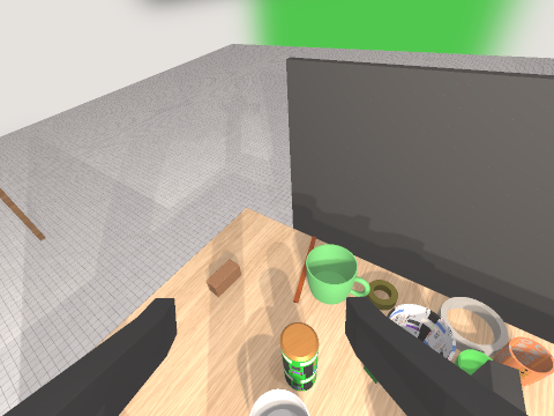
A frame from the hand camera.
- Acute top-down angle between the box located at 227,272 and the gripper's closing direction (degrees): 48 degrees
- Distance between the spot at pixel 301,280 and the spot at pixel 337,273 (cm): 7.9 cm
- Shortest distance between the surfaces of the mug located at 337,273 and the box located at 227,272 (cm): 14.5 cm
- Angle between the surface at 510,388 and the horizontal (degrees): 0 degrees
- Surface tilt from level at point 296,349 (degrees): 2 degrees
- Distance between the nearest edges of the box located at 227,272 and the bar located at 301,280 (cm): 12.8 cm
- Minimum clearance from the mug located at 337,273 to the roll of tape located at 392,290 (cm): 1.1 cm
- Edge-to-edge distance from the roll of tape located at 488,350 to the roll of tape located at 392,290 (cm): 6.8 cm
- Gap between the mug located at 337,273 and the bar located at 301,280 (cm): 1.1 cm
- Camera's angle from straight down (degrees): 48 degrees
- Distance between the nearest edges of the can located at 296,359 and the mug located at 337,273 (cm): 10.5 cm
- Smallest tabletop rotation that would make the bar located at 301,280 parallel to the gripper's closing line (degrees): 70 degrees
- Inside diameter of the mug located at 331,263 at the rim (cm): 9.1 cm
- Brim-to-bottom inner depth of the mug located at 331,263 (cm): 7.7 cm
